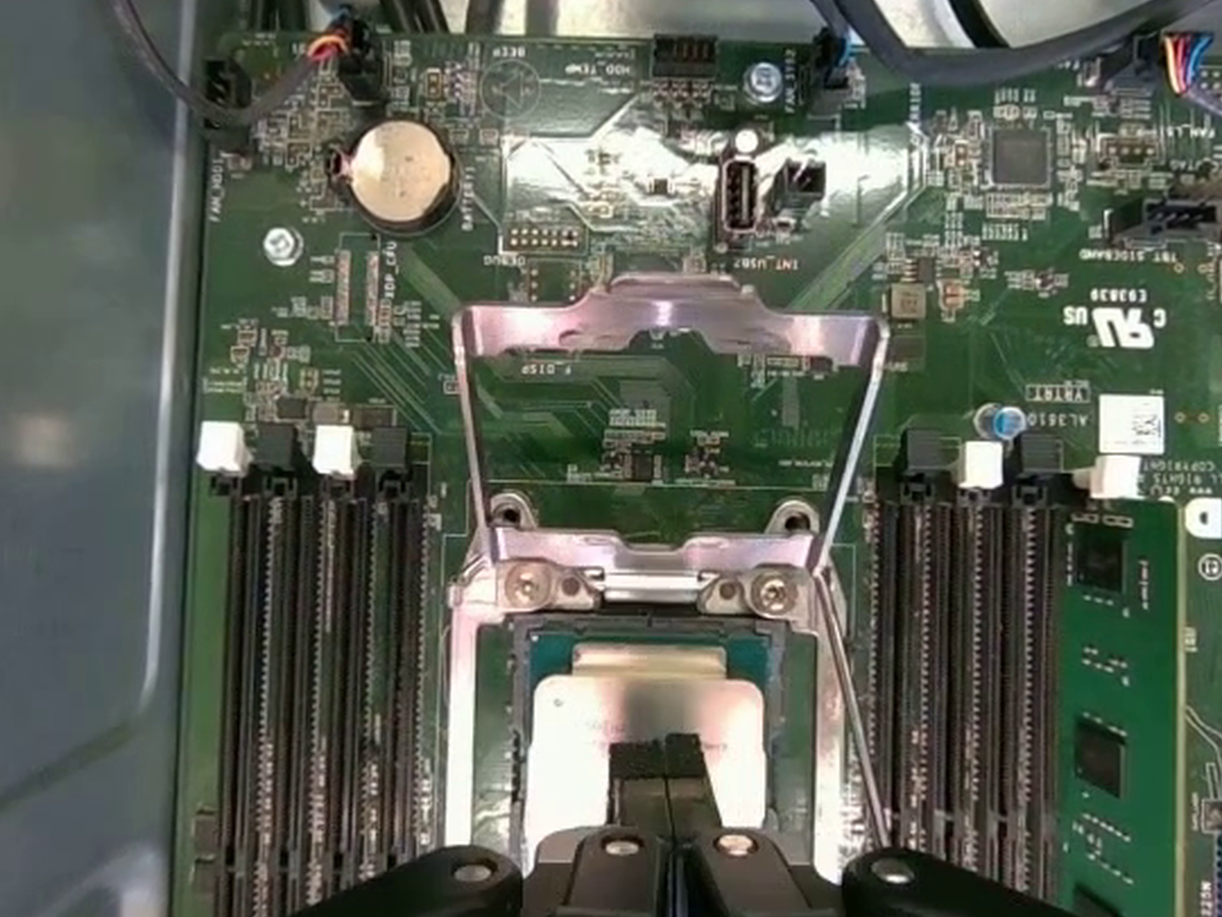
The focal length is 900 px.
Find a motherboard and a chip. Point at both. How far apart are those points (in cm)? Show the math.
Motherboard: pixel (1071, 275), depth ≈ 17.7 cm
Chip: pixel (1021, 150), depth ≈ 17.8 cm
Difference in the image plane ≈ 2.7 cm
Depth difference = 17.8 − 17.7 = 0.1 cm
Distance = √(difference in the image plane² + depth difference²) = √(2.7² + 0.1²) = 2.7 cm
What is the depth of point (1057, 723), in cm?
16.6
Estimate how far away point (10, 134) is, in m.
0.124
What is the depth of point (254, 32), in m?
0.180
